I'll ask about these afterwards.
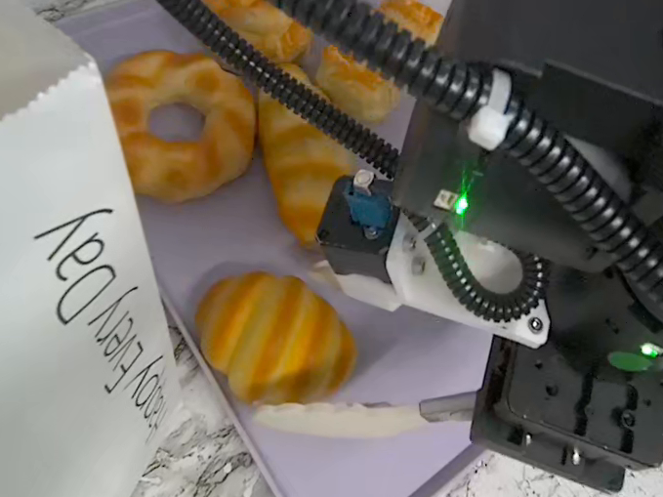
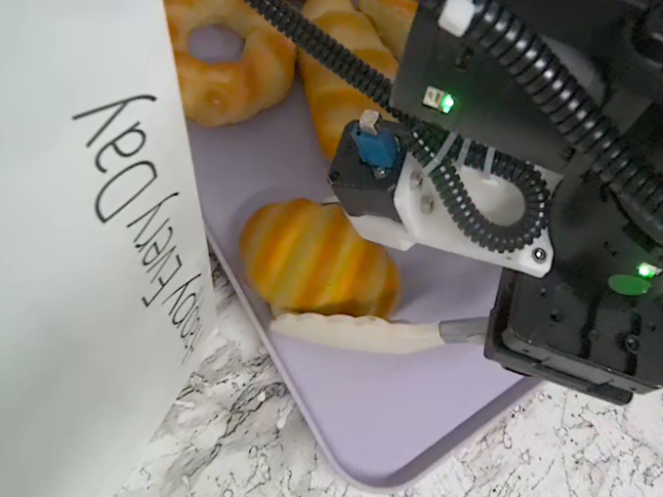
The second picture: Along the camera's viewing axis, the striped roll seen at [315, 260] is 14 in out.
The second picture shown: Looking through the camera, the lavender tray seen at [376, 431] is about 14 in away.
